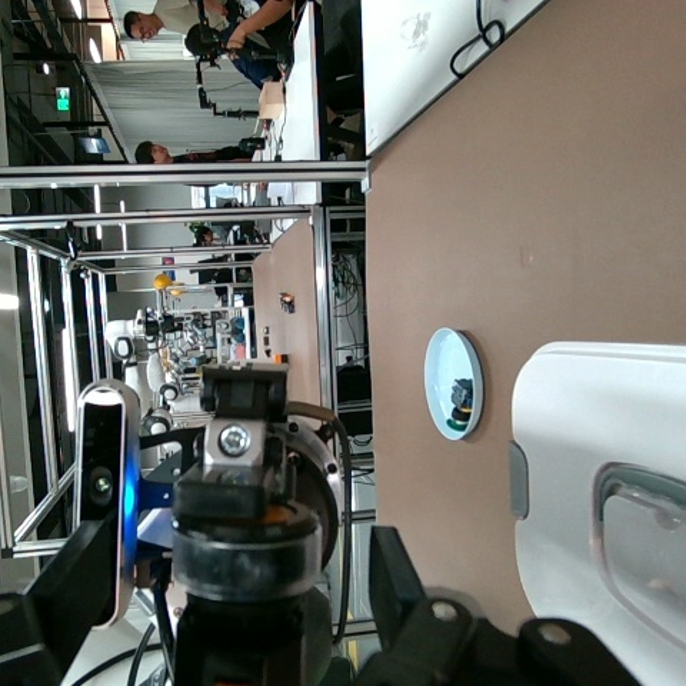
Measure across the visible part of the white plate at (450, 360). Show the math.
Actual size ≈ 17.7 cm
Edge pixels: (453, 330), (453, 439)
Size in pixels = 439 − 330 = 109 px
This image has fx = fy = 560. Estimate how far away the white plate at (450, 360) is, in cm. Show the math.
Depth = focal length × actual size / size in pixels = 560 × 17.7 / 109 = 90.9 cm
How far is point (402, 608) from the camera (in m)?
0.115
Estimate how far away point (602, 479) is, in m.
0.362
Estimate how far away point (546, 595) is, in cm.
42.9
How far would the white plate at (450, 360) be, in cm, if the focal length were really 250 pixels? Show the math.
Depth = focal length × actual size / size in pixels = 250 × 17.7 / 109 = 40.6 cm
